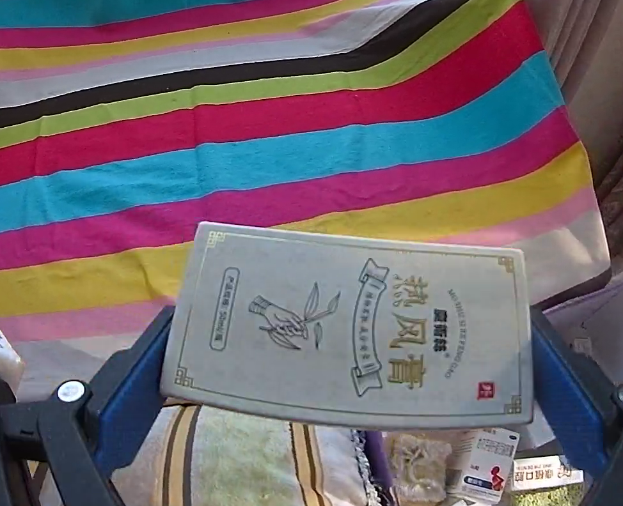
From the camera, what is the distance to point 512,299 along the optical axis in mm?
95

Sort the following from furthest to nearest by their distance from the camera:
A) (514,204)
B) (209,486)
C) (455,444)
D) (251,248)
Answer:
(514,204)
(455,444)
(209,486)
(251,248)

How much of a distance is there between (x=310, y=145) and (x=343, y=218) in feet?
0.301

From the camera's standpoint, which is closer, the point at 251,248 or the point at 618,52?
the point at 251,248

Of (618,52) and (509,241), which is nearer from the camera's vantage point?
(509,241)

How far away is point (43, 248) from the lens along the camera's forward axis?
0.280m

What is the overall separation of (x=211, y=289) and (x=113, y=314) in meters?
0.198

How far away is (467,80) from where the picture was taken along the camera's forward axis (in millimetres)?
390

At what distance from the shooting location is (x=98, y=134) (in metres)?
0.361

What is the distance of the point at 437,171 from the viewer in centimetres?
35.4

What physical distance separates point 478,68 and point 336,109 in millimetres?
172

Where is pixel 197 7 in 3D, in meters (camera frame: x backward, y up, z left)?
(-0.505, 0.369, 0.188)

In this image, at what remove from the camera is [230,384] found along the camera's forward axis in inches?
3.61

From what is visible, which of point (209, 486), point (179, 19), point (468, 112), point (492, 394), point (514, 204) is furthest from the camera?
point (179, 19)

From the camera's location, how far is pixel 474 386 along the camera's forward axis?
8.7cm

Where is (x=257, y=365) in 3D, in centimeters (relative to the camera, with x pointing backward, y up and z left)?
(-9.3, -2.8, 1.3)

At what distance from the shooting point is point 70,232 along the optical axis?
0.955ft

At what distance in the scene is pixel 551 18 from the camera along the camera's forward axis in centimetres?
34.8

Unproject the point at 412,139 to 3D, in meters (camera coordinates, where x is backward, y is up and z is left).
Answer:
(-0.380, 0.115, -0.103)

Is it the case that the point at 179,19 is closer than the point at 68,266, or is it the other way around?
the point at 68,266

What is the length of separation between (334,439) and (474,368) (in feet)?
0.509

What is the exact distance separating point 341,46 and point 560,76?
0.386 metres

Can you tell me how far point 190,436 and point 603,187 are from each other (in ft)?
3.699
